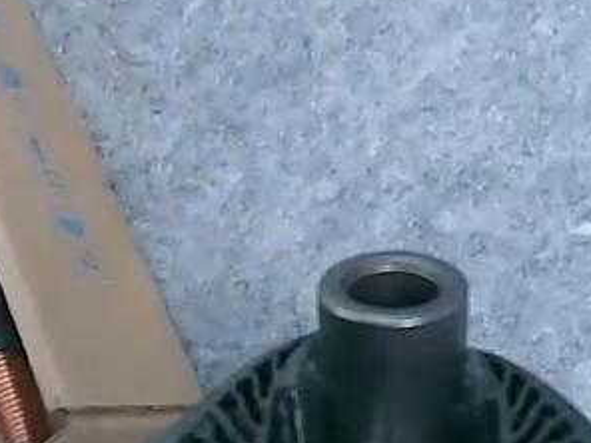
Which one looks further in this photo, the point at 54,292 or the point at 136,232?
the point at 136,232

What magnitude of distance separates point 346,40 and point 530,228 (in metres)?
0.068

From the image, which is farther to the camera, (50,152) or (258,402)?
(50,152)

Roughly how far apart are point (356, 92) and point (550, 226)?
0.060m

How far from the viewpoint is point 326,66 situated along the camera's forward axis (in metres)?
0.229

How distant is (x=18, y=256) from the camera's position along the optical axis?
19.1cm

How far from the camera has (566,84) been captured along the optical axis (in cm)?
20.3

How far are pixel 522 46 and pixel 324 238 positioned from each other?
67 mm

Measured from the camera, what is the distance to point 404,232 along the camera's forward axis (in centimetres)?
21.2

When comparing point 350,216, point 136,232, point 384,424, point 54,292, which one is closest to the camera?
point 384,424

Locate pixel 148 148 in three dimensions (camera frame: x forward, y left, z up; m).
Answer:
(0.246, 0.038, 0.019)

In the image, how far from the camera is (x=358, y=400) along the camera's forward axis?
11.3 cm

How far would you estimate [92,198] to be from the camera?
0.233 metres

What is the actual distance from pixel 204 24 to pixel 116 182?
0.048m

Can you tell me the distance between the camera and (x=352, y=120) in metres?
0.223

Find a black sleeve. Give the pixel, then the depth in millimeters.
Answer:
[392,378], 110 millimeters

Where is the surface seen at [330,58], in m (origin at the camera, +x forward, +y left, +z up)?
(0.229, -0.009, 0.041)

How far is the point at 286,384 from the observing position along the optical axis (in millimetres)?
117
